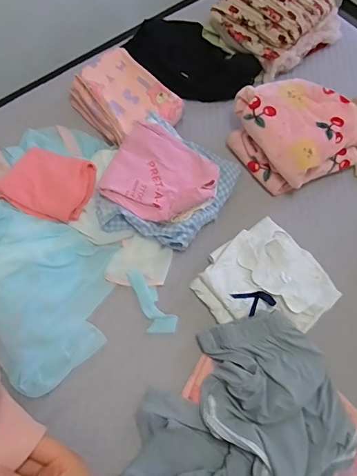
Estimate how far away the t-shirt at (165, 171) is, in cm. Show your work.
Opposite edges: (122, 141), (212, 198)
Actual size ~ 23.9 cm
Apparent size = sqrt((212 - 122)**2 + (198 - 141)**2) = 107 px
Focal length ~ 410 px
Depth = focal length * actual size / apparent size = 410 * 23.9 / 107 = 91.6 cm
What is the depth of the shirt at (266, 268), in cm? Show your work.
Opposite edges: (228, 241), (305, 333)
Actual size ~ 26.0 cm
Apparent size = sqrt((305 - 228)**2 + (333 - 241)**2) = 120 px
Depth = focal length * actual size / apparent size = 410 * 26.0 / 120 = 88.8 cm
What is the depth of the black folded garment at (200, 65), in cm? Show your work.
Opposite edges: (144, 21), (251, 85)
Actual size ~ 35.6 cm
Apparent size = sqrt((251 - 144)**2 + (85 - 21)**2) = 125 px
Depth = focal length * actual size / apparent size = 410 * 35.6 / 125 = 116.8 cm
